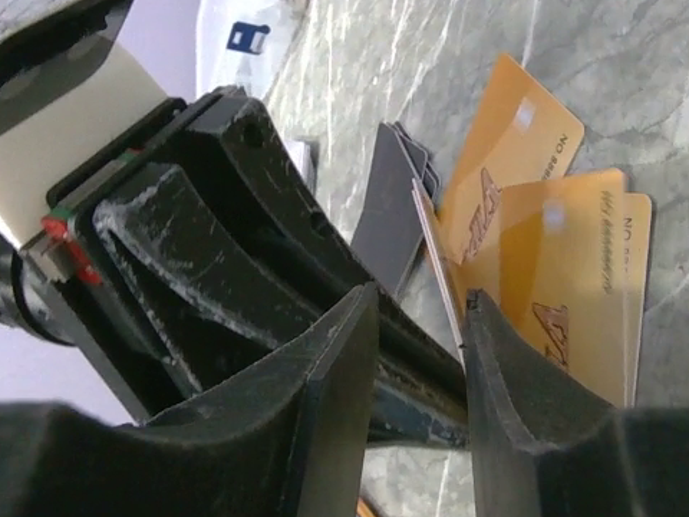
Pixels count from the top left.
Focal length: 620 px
Prompt: Tell me how far into the scene the spot at column 158, row 22 sits, measured from the camera.
(A) 874 millimetres (B) 1344 millimetres
Response: A

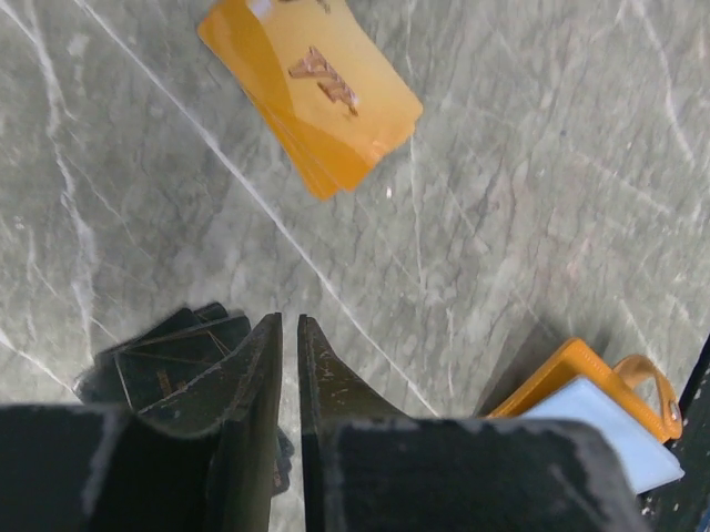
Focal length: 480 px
Prompt: Tell me how far into the scene the spot at column 372, row 30 sits, measured from the camera.
(A) 308 millimetres (B) 209 millimetres (C) 672 millimetres (D) 455 millimetres
Response: B

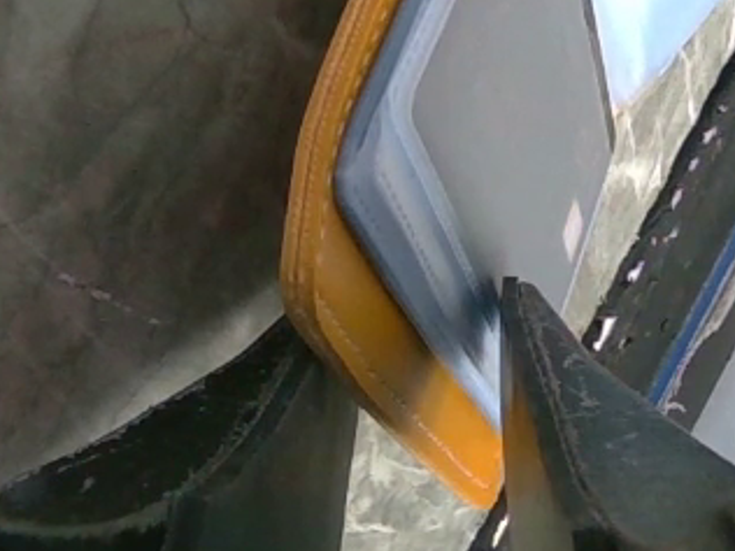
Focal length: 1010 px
Prompt: Tell me how far into the scene the spot at column 594, row 463 sits, measured from the camera.
(A) 80 millimetres (B) 39 millimetres
Response: A

